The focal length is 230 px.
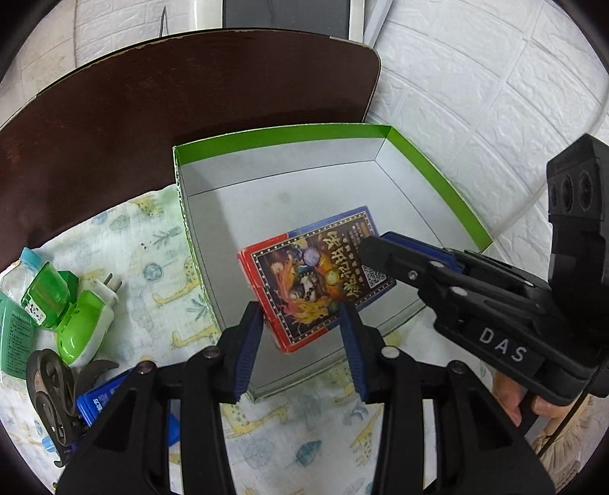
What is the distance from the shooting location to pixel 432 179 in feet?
0.822

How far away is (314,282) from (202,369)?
68 millimetres

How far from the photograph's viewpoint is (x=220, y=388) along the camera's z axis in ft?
0.200

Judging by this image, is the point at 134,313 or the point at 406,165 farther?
the point at 406,165

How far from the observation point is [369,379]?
0.212 ft

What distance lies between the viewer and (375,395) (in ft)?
0.199

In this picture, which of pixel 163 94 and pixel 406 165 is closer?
pixel 163 94

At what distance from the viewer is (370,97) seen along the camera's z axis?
25.1 centimetres

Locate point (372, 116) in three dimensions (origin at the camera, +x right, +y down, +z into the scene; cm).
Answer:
(9.9, -19.6, 29.4)

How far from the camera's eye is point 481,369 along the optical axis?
187 mm

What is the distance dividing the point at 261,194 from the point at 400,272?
7.23 inches

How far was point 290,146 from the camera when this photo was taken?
238mm

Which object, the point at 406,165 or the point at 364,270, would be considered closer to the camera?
the point at 364,270

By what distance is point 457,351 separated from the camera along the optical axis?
0.635 ft

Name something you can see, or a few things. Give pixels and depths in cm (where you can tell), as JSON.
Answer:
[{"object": "green bottle", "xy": [45, 300]}, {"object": "giraffe-print cloth", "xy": [160, 289], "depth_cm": 17.2}, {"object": "dark brown board", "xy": [190, 95], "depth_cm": 14.7}, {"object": "brick wall", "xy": [495, 95]}, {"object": "blue box", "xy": [99, 399]}, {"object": "open green box", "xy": [281, 133], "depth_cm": 21.6}]

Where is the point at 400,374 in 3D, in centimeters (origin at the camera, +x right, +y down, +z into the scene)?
(3.0, 4.0, 6.2)

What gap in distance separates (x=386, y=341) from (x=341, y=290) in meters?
0.105

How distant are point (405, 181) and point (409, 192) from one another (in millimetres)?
16
